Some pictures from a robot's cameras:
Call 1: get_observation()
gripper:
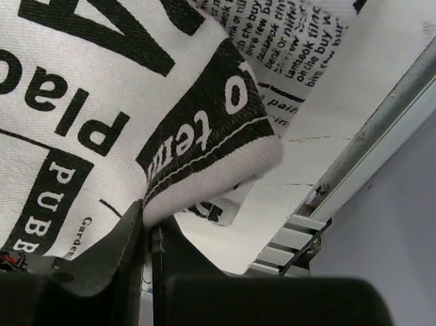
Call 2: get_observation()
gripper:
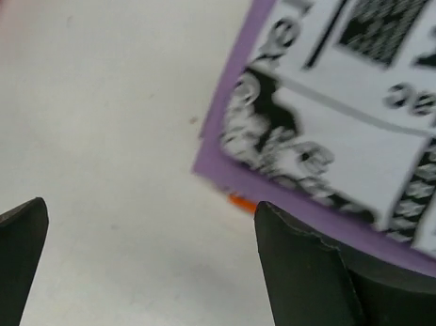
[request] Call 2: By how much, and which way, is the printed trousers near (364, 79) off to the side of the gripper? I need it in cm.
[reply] 13.7 right
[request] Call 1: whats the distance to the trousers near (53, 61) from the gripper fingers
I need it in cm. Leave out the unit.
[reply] 6.7
